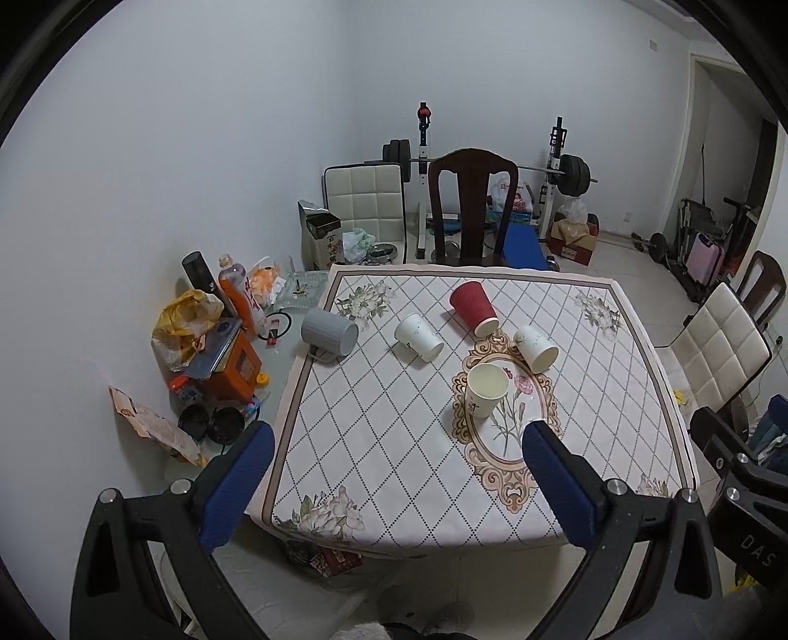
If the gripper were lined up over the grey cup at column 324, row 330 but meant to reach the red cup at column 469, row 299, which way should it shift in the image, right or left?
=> right
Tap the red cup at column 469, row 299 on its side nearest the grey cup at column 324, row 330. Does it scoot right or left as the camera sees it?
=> right
